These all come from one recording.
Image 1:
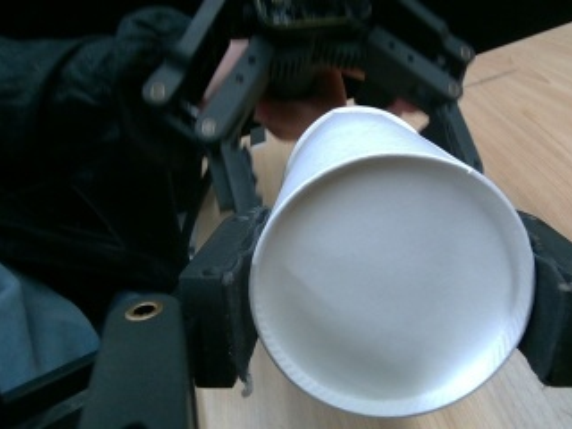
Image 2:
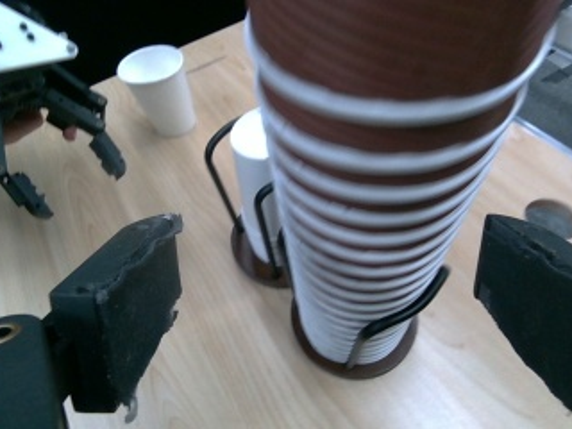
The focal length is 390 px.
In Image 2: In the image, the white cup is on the left.
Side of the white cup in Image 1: right.
